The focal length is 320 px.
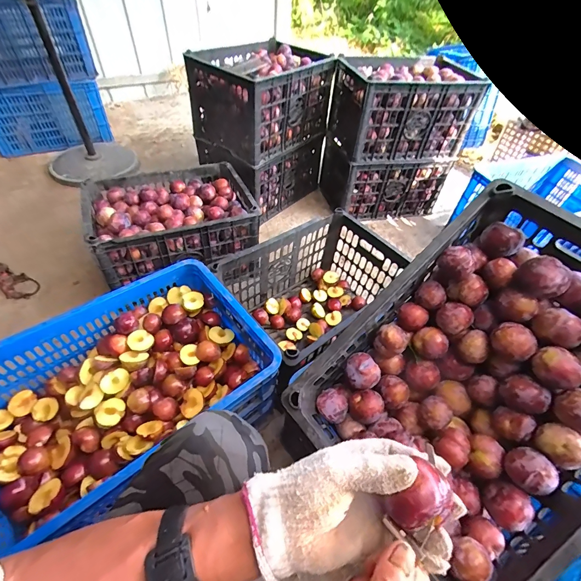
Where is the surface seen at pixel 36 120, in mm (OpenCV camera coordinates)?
(-1059, -711, 1329)

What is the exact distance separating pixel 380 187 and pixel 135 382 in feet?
4.036

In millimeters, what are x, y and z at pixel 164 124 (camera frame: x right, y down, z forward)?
(-820, -1076, 2063)

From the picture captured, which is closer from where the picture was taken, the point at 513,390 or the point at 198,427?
the point at 198,427

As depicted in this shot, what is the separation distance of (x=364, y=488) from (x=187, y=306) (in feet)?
1.945

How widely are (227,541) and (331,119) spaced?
1.549 m

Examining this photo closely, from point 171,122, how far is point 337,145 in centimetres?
123.4

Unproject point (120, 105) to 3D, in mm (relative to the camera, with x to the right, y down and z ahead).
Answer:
(-1112, -1209, 2077)

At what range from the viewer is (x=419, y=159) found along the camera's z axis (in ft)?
4.544

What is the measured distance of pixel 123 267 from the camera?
3.037 feet

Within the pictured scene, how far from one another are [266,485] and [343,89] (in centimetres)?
146.6

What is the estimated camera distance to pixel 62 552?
0.261 metres

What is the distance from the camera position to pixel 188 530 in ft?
0.885

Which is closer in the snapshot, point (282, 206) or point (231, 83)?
point (231, 83)

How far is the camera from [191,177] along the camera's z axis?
46.77 inches

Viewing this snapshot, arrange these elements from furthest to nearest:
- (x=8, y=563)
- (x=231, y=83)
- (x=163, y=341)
(x=231, y=83), (x=163, y=341), (x=8, y=563)

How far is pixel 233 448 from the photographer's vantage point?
0.333m

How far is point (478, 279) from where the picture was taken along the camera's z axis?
0.527m

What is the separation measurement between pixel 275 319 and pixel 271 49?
1282 mm

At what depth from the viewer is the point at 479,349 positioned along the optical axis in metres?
0.508

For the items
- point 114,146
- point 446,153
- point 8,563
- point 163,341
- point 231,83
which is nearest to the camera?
point 8,563

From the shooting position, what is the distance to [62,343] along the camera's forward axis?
677mm

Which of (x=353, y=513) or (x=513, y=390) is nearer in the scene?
(x=353, y=513)
